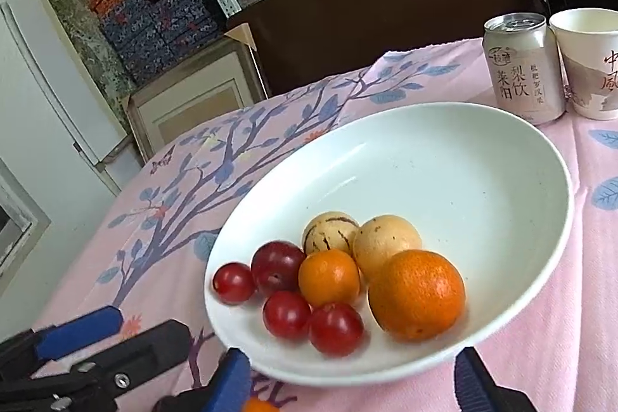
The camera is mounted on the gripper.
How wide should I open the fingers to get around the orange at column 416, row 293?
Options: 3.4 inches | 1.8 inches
1.8 inches

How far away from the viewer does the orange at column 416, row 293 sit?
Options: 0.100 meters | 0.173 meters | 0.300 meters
0.173 meters

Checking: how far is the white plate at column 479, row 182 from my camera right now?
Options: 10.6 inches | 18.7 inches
10.6 inches

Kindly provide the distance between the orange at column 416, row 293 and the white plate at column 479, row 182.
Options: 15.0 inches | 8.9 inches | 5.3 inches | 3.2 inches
5.3 inches

